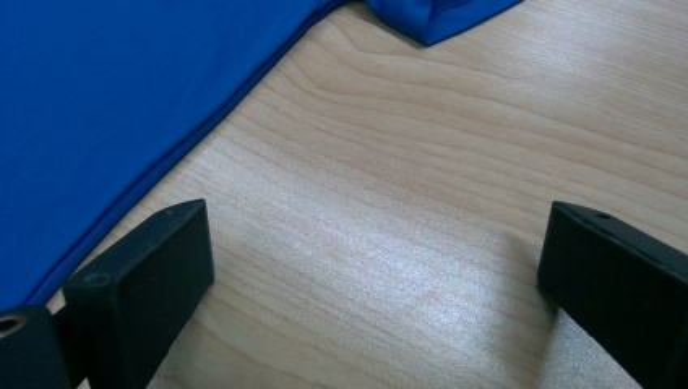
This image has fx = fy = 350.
Is the point at (x=351, y=258) or the point at (x=184, y=237) the nearer one?
The point at (x=184, y=237).
Which is closest to the camera between the point at (x=223, y=55) and the point at (x=438, y=177)?
The point at (x=438, y=177).
Can you tell how far the point at (x=266, y=294) is from the camera, in metres?
0.097 m.
How far does the point at (x=129, y=107) lie from the point of view of this shot, in metres?
0.126 m.
